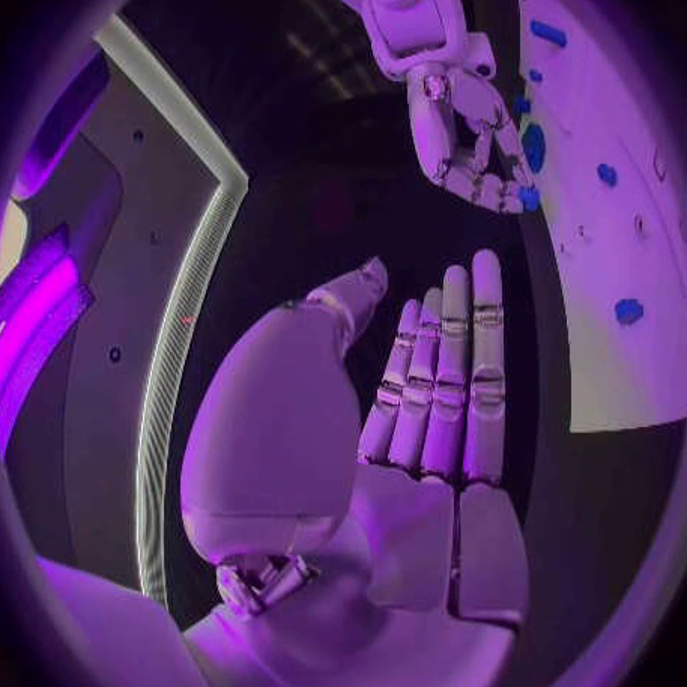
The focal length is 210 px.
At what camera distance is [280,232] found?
3.539 ft

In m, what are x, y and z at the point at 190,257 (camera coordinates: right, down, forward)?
(-1.017, -0.456, 1.096)

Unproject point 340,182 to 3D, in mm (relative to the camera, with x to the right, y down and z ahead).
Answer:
(-18, -718, 1017)

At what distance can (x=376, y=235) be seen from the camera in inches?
32.85

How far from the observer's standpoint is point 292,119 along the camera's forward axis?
3.791 ft

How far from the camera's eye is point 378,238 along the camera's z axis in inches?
32.57

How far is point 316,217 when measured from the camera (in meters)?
1.00

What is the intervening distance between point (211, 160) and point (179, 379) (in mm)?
1408

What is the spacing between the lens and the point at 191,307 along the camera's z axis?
1.08m

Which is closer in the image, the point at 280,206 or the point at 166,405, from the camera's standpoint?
the point at 166,405

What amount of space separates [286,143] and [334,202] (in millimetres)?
876

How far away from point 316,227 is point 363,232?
0.26 meters

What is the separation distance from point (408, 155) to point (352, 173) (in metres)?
0.31

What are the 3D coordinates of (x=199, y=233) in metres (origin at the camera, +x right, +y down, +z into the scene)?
(-1.007, -0.614, 1.150)

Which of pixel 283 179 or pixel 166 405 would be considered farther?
pixel 283 179

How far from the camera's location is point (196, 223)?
1.14 meters

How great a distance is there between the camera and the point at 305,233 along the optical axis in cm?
99.6

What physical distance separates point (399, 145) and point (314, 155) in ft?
1.99

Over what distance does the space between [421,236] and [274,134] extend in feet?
4.67

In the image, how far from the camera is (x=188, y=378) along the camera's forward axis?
3.349 feet

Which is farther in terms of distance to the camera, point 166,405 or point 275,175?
point 275,175
